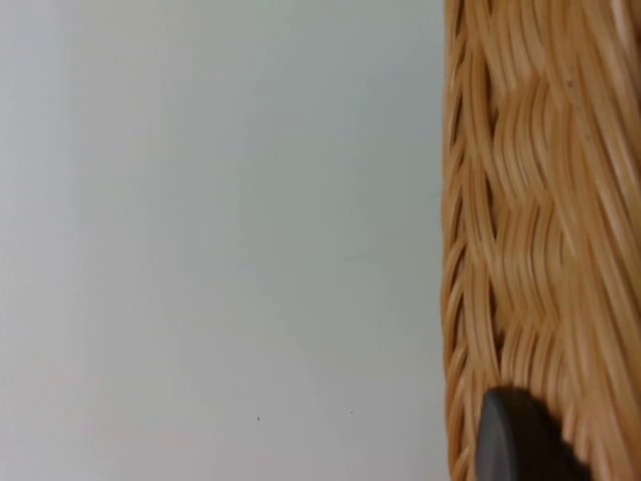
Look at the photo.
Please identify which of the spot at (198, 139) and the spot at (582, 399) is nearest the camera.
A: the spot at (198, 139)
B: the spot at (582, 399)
B
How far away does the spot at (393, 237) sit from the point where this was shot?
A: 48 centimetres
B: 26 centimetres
B
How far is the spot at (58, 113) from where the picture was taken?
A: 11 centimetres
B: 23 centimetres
B
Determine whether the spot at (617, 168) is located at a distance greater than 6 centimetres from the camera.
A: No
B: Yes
B
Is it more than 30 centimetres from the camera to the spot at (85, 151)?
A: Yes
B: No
B
